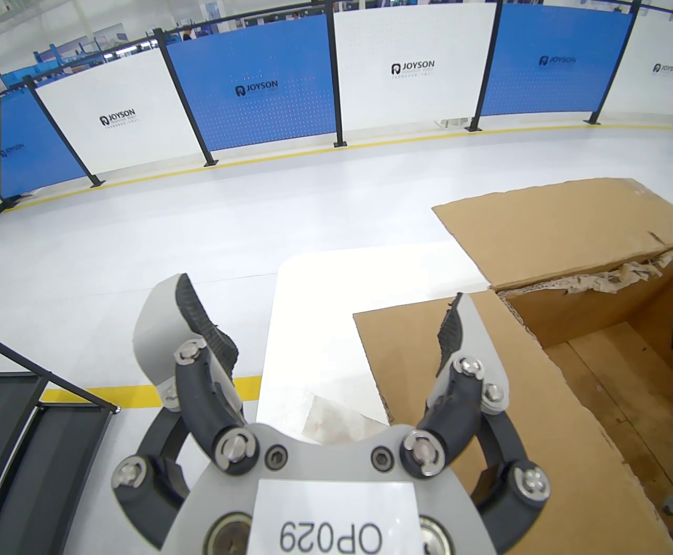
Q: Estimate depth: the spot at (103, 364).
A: 44.3 in.
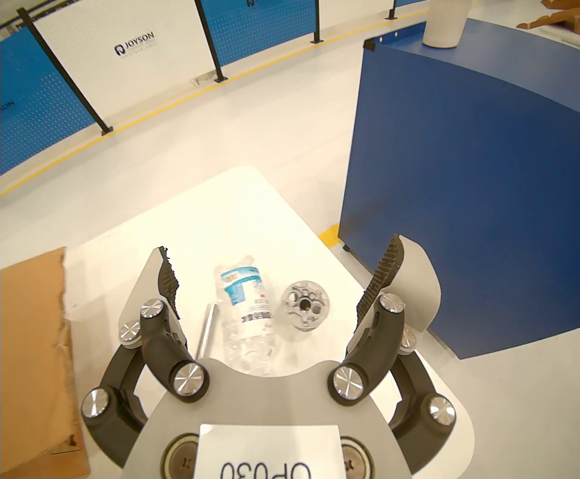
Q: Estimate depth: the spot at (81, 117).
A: 82.3 in.
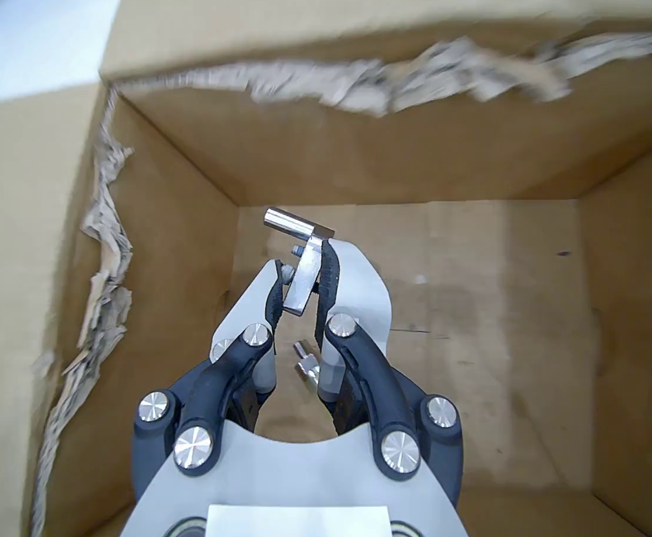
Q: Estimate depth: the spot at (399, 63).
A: 4.6 in.
